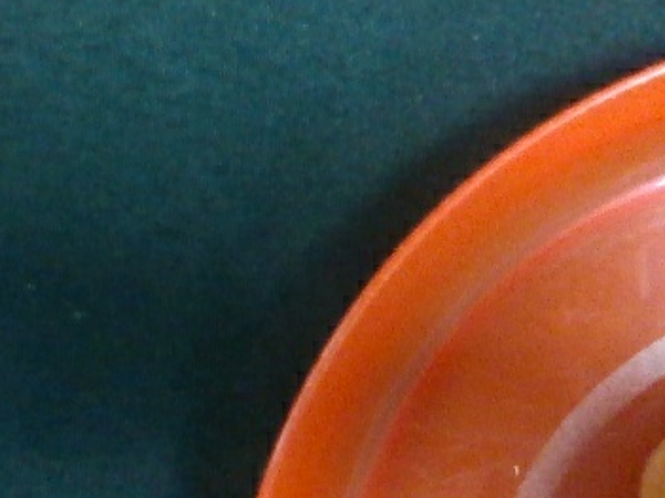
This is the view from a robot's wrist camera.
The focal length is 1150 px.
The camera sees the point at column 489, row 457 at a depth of 17.3 centimeters.
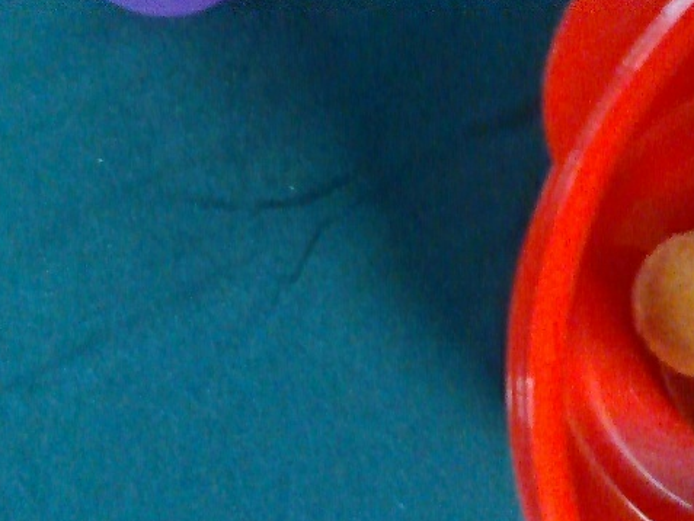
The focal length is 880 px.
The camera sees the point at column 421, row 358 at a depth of 24.1 centimeters.
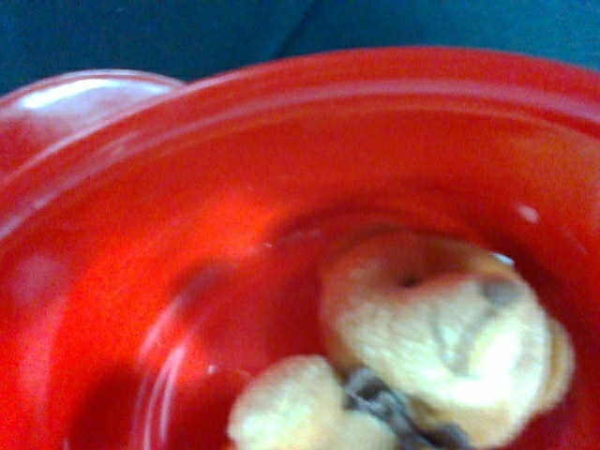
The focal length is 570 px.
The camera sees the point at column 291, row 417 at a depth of 11.5 centimeters.
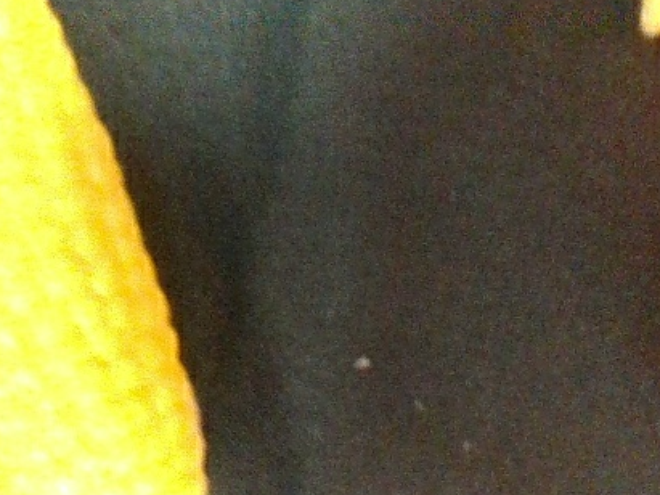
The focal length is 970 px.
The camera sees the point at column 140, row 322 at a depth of 11.2 centimeters.
